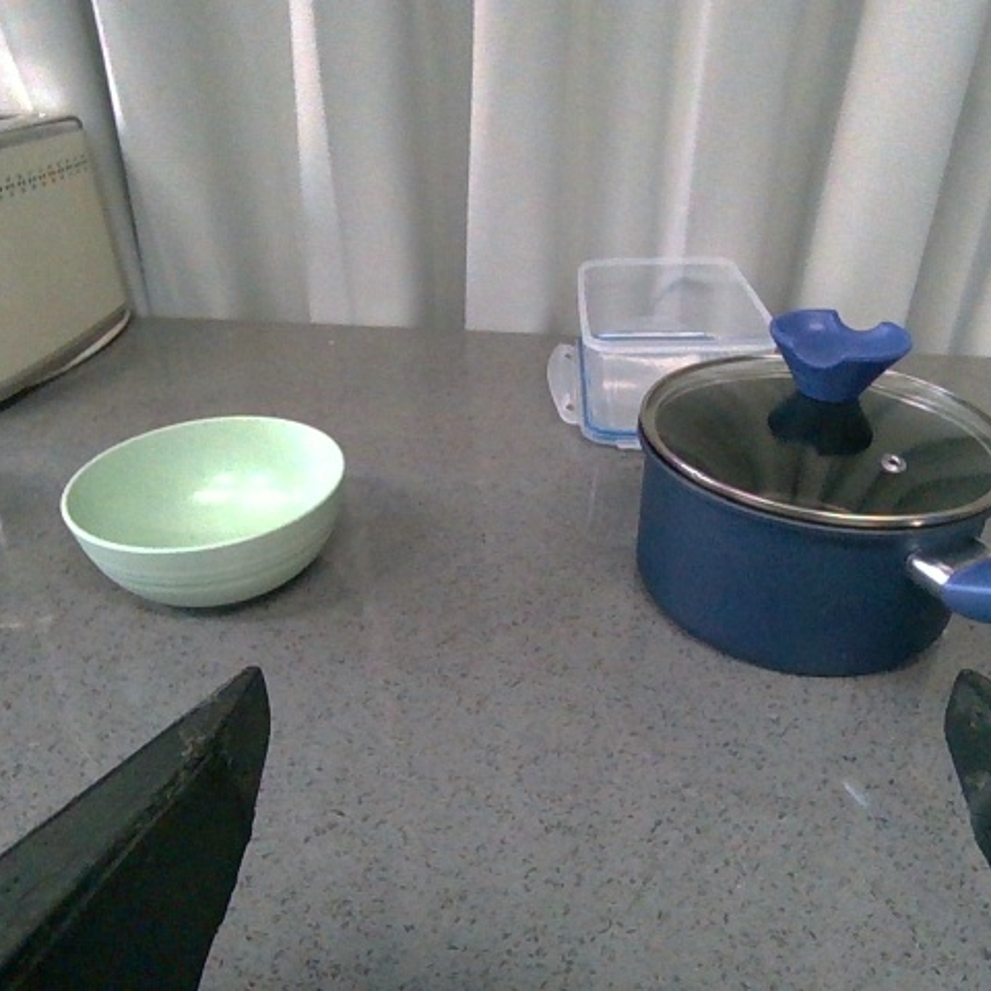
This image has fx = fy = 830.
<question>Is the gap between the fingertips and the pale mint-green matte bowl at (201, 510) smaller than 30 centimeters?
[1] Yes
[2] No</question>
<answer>2</answer>
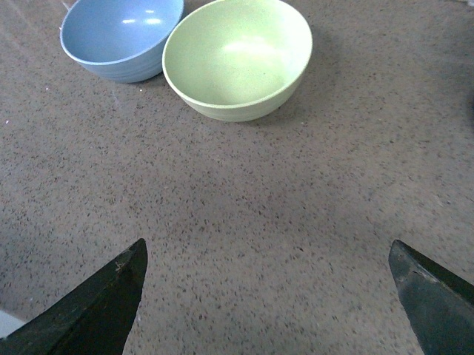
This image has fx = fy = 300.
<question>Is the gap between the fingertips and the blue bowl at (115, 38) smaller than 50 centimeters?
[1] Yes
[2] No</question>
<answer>1</answer>
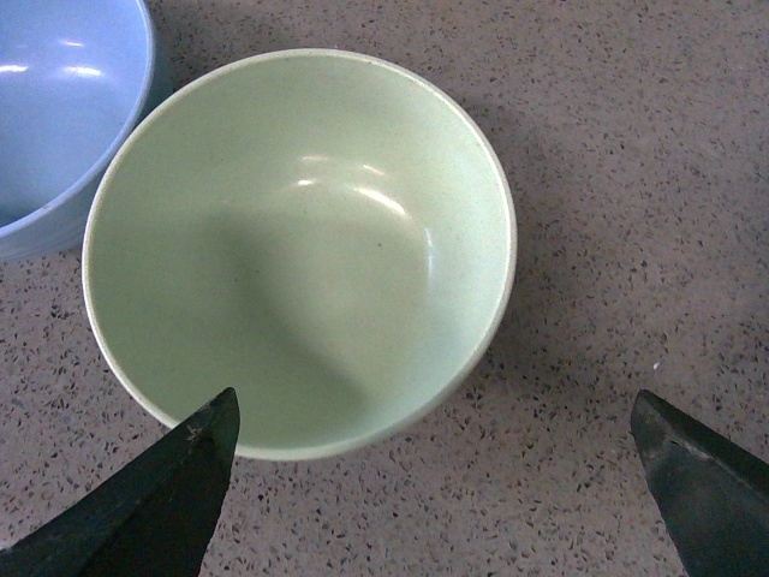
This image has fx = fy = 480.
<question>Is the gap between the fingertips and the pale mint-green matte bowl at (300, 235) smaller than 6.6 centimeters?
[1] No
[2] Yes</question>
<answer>1</answer>
